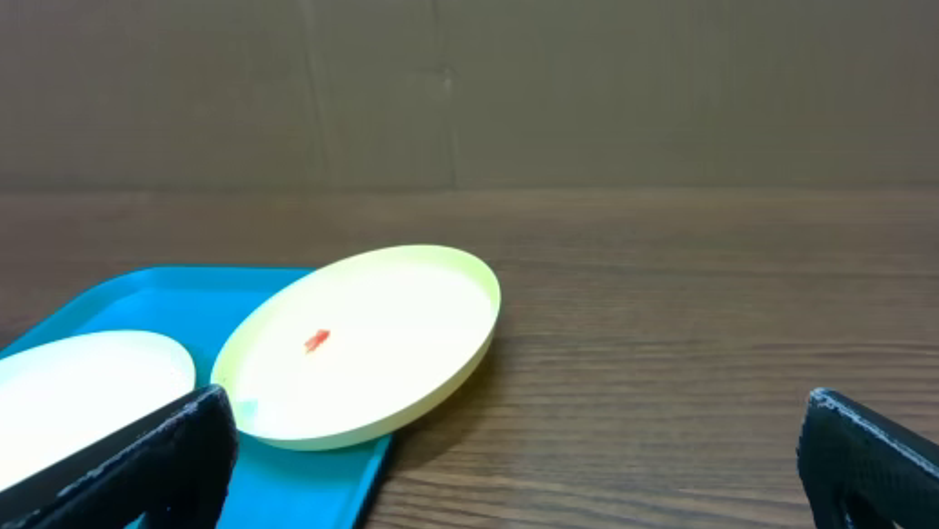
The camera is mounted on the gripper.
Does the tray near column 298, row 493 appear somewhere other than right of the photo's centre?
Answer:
yes
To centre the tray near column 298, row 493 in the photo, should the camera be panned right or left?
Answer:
left
